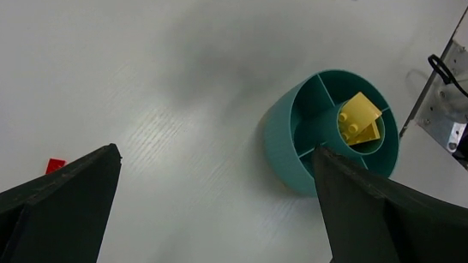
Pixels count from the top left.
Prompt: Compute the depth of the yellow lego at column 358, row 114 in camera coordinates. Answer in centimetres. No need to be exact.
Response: 35cm

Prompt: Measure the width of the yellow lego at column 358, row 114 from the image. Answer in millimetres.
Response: 43mm

